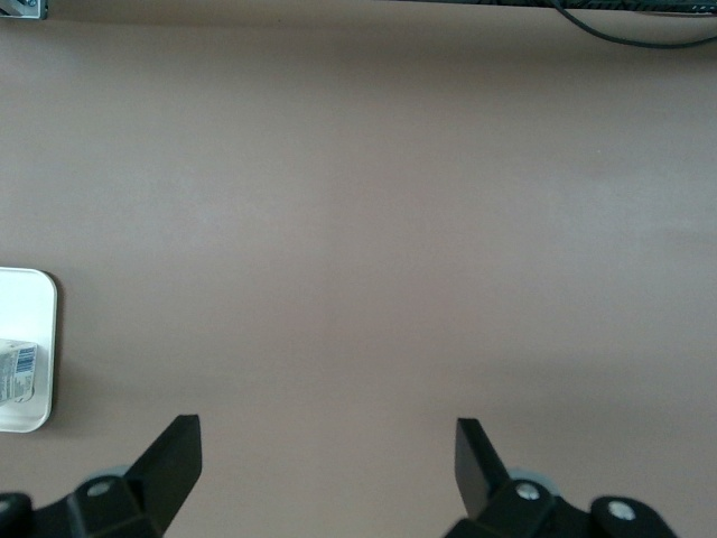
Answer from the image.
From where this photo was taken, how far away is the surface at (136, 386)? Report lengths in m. 0.584
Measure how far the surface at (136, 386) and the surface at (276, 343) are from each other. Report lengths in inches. 7.9
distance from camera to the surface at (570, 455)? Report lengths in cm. 57.5
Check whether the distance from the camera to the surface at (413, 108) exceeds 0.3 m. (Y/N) Y
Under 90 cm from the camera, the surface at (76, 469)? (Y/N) Y
